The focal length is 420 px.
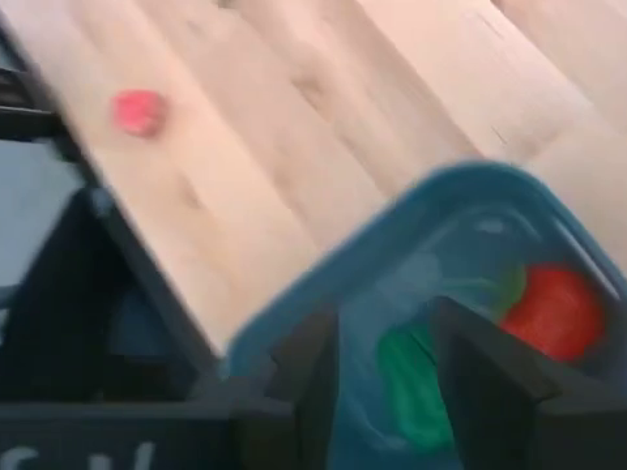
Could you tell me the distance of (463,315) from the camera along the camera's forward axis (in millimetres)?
89

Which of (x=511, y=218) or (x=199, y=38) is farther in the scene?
(x=199, y=38)

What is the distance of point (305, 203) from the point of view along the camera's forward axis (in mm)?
237

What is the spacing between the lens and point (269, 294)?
0.840 ft

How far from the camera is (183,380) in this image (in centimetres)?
29.3

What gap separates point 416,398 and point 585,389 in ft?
0.42

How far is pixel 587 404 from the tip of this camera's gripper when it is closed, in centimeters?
5.7

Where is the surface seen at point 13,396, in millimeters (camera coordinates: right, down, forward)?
(-488, 265, 734)

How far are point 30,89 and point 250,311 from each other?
0.23m

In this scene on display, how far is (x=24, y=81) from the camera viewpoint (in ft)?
1.05

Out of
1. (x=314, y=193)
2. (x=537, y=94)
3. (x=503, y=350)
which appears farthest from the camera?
(x=314, y=193)

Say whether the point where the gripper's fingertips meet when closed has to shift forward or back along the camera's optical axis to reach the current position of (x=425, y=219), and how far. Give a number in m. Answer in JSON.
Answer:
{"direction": "forward", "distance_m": 0.082}

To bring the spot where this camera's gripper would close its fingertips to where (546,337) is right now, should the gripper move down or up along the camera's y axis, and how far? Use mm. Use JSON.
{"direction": "down", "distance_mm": 22}

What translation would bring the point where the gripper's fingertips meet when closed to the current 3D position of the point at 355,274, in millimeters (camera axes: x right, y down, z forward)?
(1, 1, 100)

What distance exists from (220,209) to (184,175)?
3.5 centimetres

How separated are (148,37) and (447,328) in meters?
0.28

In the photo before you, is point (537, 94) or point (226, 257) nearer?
point (537, 94)

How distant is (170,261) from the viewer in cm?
29.4

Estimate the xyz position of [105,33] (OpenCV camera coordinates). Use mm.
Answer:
(-140, -137, 300)

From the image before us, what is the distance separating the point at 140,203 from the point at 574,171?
263 mm

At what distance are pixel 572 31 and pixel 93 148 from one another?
0.31 m

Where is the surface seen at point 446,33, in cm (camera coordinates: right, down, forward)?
(6.1, -9.2, 18.9)

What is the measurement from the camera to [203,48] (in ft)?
0.85

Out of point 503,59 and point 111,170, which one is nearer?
point 503,59

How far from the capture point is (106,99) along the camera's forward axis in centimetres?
30.6

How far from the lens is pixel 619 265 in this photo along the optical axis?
0.16m

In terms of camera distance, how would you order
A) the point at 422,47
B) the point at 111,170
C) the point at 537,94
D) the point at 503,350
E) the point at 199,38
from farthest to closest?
the point at 111,170 > the point at 199,38 > the point at 422,47 > the point at 537,94 > the point at 503,350
